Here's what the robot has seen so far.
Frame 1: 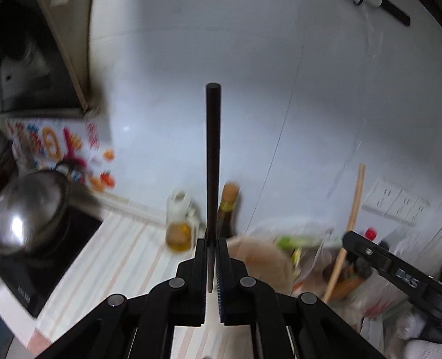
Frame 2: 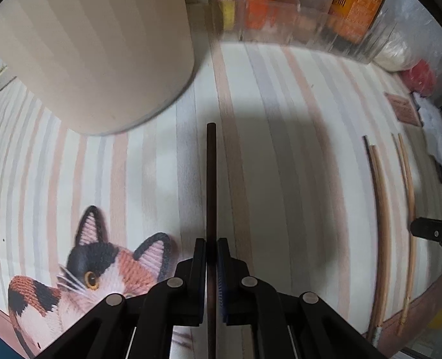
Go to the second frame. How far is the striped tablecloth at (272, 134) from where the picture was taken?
152 millimeters.
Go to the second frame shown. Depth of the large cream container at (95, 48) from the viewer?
78 millimeters.
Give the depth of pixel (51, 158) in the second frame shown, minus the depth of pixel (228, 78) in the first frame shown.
-149 millimeters.
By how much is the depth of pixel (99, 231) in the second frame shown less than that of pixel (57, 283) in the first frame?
181 millimeters.
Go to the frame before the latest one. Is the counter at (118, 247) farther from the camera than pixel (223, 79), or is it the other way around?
The counter at (118, 247).
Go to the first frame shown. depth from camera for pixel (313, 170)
356 millimeters.
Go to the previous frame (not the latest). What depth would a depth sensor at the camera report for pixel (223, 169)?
403 millimeters.
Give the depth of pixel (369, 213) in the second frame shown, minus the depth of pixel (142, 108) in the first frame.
-225 millimeters.
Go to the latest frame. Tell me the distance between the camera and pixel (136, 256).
123 millimeters.
